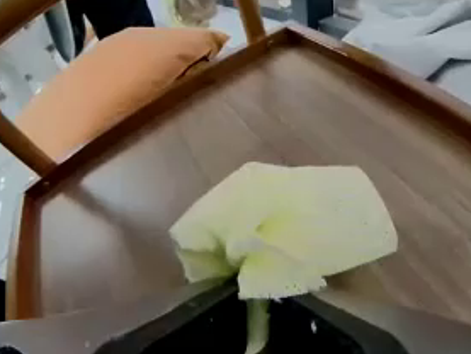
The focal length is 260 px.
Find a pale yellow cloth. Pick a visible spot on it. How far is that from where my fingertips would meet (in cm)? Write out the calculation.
Where the fingertips would meet: pixel (243, 275), depth ≈ 10.7 cm
Pale yellow cloth: pixel (286, 227), depth ≈ 10.1 cm
Forward = object depth - fingertip depth = 10.1 - 10.7 = -0.6 cm
Right of the fingertips ≈ 1.8 cm
Down from the fingertips ≈ -2.4 cm
Straight-line distance = √(forward² + right² + down²) = √((-0.6)² + 1.8² + (-2.4)²) = 3.1 cm
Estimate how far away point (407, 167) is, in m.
0.127
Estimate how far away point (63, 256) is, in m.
0.143
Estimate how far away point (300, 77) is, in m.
0.193
